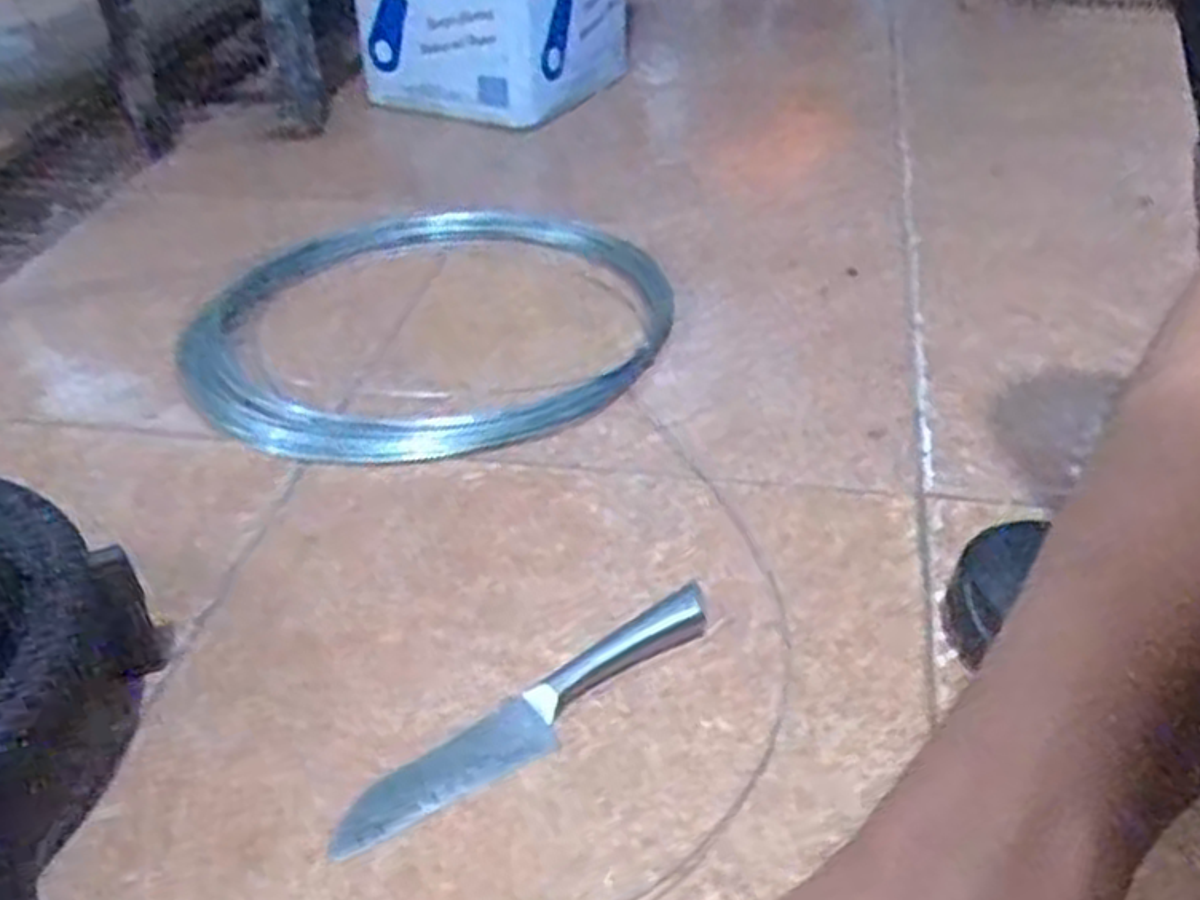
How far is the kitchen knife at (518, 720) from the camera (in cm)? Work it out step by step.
Edge pixels: (328, 852), (705, 611)
Real span across the line of sight ≈ 22.6 cm
Span in the image = √((705 - 328)² + (852 - 611)²) = 447 px
Focal length ≈ 1130 px
Distance from the camera = focal length × real span / span in the image = 1130 × 22.6 / 447 = 57.1 cm
